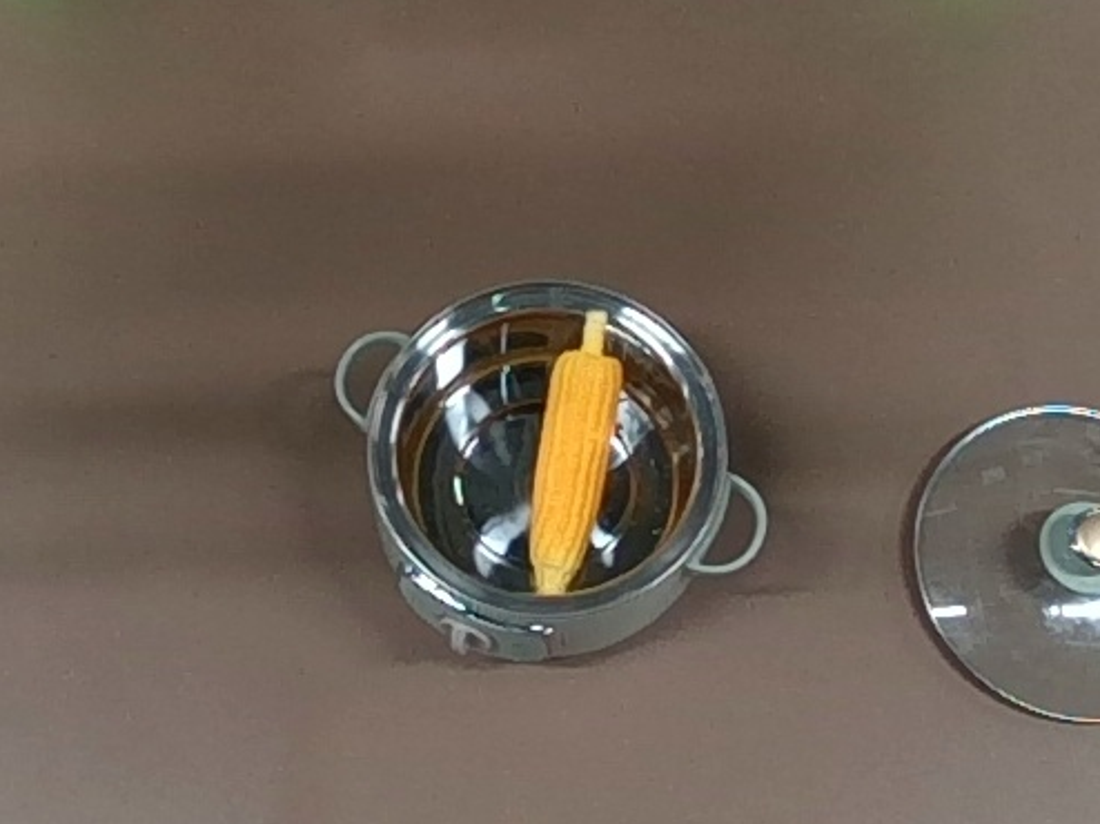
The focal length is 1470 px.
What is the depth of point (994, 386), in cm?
112.2
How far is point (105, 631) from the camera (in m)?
1.075
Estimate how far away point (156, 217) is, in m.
1.191
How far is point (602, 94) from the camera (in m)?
1.219
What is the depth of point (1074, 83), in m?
1.214
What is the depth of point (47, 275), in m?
1.173
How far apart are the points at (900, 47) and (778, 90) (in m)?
0.113
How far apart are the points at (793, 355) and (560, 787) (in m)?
0.374
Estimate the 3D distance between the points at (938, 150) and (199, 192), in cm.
60.3
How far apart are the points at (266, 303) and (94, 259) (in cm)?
14.7
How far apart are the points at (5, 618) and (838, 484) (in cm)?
62.5
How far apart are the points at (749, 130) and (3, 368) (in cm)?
62.9
